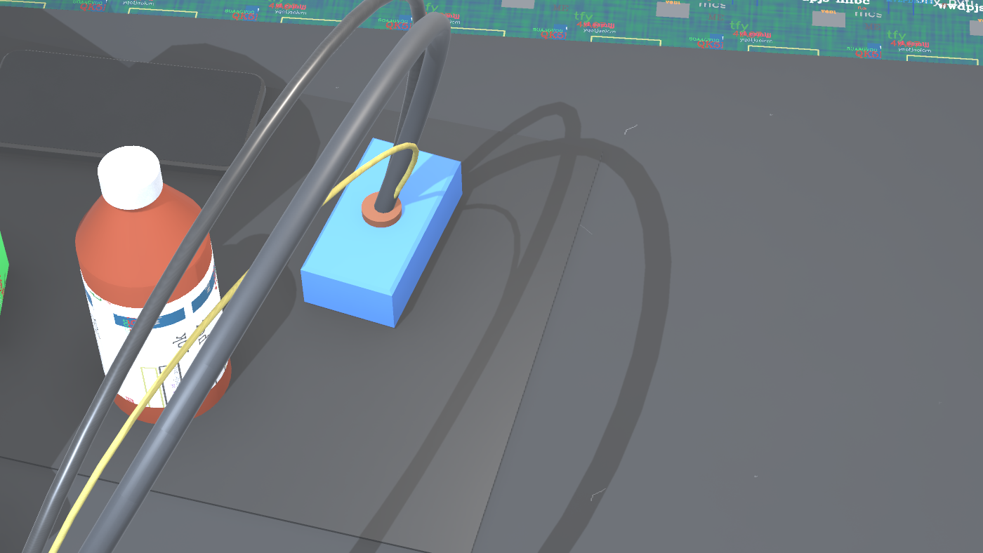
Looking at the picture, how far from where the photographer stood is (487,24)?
9.060 feet

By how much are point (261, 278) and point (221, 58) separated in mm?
577

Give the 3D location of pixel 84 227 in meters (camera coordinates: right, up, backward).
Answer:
(-0.202, 0.025, -1.228)

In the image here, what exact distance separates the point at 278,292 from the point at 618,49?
26.7 cm

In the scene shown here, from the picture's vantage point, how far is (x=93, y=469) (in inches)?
50.71

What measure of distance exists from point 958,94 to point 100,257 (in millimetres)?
529

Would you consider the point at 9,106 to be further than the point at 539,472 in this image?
Yes

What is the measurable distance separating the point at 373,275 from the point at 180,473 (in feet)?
0.49

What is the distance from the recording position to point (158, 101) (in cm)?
144.1

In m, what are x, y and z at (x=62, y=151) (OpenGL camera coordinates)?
(-0.246, 0.072, -1.419)

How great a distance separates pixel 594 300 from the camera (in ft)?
4.45

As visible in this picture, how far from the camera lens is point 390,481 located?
1280mm

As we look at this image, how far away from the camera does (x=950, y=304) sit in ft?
4.42

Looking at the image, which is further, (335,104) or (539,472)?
(335,104)

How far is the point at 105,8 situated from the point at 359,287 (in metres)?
1.54

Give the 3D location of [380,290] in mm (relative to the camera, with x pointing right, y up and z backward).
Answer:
(-59, -8, -1321)

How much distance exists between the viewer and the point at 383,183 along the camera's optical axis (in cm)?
133.8

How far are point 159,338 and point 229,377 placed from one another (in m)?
0.08

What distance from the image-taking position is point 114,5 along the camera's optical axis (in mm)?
2791

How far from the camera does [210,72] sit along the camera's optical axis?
1.46 meters
